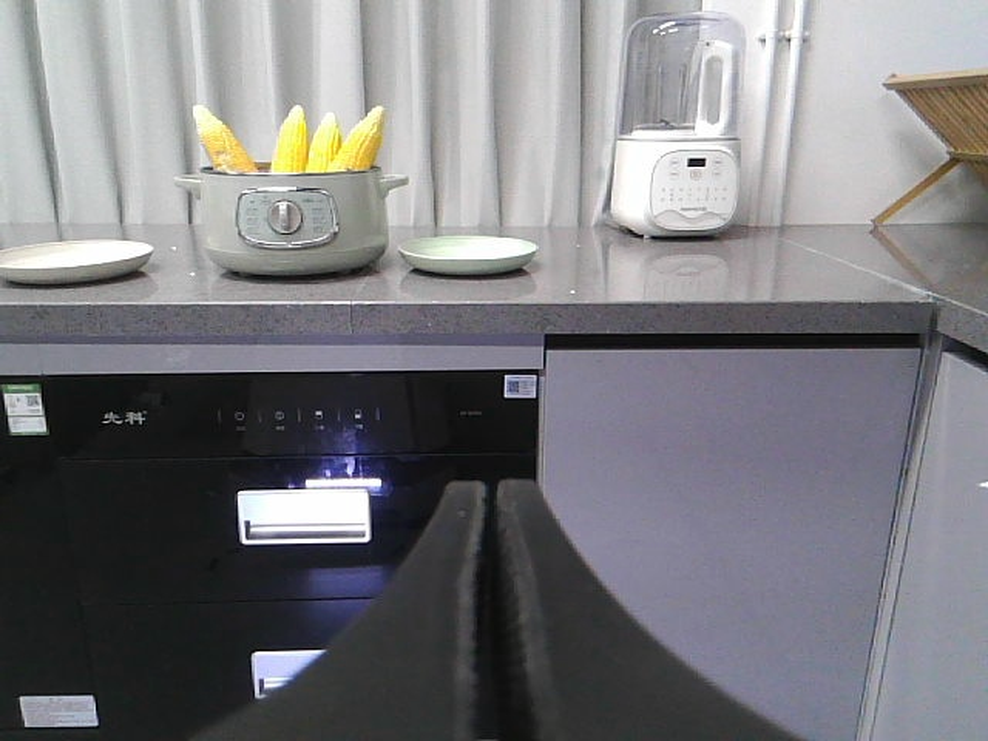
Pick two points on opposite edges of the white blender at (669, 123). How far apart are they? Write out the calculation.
True size ≈ 21.5 cm
Edge pixels: (617, 122), (736, 126)
Size in pixels = √((736 - 617)² + (126 - 122)²) = 119 px
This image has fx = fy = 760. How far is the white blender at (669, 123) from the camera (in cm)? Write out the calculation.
Distance = focal length · true size / size in pixels = 760 · 21.5 / 119 = 137.3 cm
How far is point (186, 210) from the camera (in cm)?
146.9
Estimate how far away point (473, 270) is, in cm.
98.9
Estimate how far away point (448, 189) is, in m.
1.48
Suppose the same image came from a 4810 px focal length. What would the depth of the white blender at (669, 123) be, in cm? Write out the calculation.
Distance = focal length · true size / size in pixels = 4810 · 21.5 / 119 = 869.0 cm
